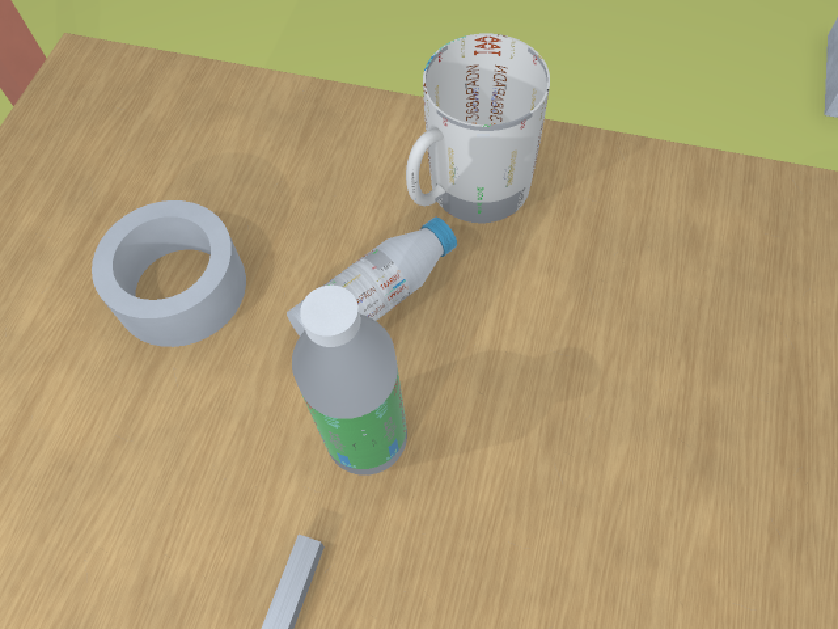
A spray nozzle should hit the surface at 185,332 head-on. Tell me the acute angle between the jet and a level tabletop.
0 degrees
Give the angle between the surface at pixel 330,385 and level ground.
66 degrees
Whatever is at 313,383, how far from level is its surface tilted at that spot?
66 degrees
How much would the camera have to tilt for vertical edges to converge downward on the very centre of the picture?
28 degrees
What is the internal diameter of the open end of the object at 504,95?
0.090 m
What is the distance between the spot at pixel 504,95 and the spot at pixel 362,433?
0.319 m
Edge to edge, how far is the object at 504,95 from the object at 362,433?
0.150 m
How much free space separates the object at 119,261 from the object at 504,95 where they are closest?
0.144 m
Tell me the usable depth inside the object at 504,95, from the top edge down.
0.121 m
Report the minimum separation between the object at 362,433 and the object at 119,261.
0.119 m
